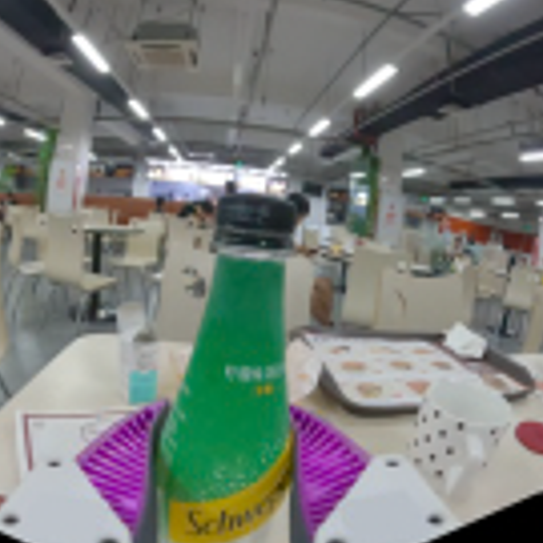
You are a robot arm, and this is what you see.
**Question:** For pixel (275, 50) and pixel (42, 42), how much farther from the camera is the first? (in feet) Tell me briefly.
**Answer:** About 5 ft.

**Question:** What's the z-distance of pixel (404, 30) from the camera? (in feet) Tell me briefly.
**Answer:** Close to 11 ft.

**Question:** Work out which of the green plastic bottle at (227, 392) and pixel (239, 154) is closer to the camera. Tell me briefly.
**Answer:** Going with the green plastic bottle at (227, 392).

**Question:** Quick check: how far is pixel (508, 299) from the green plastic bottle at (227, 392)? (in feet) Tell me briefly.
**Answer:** About 14 ft.

